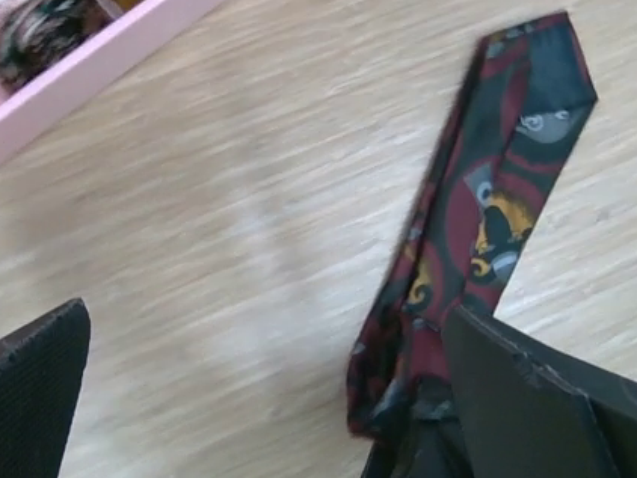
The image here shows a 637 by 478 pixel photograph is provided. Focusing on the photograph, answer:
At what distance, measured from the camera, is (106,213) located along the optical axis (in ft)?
1.047

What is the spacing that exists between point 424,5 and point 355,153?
0.317 feet

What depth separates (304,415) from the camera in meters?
0.339

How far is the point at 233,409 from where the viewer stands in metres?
0.332

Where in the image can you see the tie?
[497,187]

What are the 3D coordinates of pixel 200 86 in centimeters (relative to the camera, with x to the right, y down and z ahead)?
(-6.6, -8.5, 32.8)

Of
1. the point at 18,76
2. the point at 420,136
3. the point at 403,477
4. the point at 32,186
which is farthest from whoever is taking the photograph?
the point at 420,136

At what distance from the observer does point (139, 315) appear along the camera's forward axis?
323 mm

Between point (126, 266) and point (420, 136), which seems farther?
point (420, 136)

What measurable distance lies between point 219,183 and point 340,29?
0.112 meters

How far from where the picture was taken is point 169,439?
0.326 meters

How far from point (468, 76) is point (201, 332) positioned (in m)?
0.215

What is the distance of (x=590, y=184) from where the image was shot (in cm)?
36.9

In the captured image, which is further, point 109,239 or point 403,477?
point 109,239

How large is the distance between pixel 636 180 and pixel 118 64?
31.1 cm

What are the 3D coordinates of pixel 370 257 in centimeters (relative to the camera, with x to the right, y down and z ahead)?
(3.0, 1.0, 34.5)

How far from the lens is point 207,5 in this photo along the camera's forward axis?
308mm

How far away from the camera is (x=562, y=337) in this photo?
366 mm
